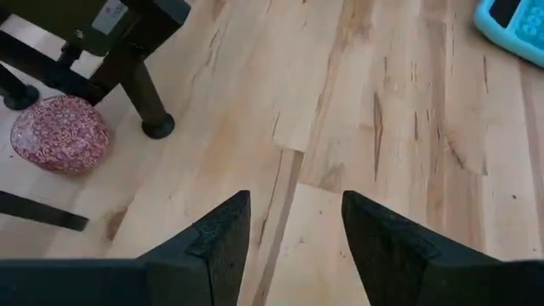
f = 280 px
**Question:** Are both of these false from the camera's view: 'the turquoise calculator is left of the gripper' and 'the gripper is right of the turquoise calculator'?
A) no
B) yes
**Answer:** B

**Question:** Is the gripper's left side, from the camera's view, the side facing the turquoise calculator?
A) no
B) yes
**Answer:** A

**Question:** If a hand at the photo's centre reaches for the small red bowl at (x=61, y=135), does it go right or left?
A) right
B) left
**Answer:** B

